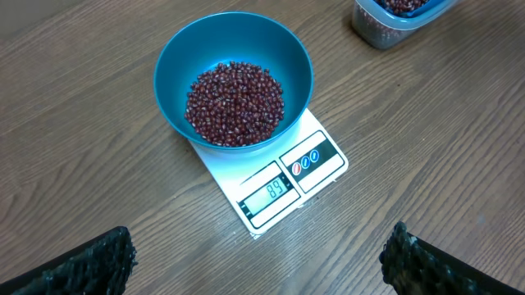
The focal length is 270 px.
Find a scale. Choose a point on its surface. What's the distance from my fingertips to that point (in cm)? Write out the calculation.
Where the fingertips would meet: at (261, 242), depth ≈ 9.5 cm
Scale: at (271, 177), depth ≈ 32.7 cm
Ahead = object depth − fingertip depth = 32.7 − 9.5 = 23.2 cm
Right of the fingertips ≈ 1.0 cm
Down from the fingertips ≈ 0.2 cm
Distance = √(ahead² + right² + down²) = √(23.2² + 1.0² + 0.2²) = 23.2 cm
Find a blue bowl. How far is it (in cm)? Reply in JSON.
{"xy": [239, 37], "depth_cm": 33.1}
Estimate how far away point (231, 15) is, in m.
0.31
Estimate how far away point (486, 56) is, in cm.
42.0
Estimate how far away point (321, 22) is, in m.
0.44
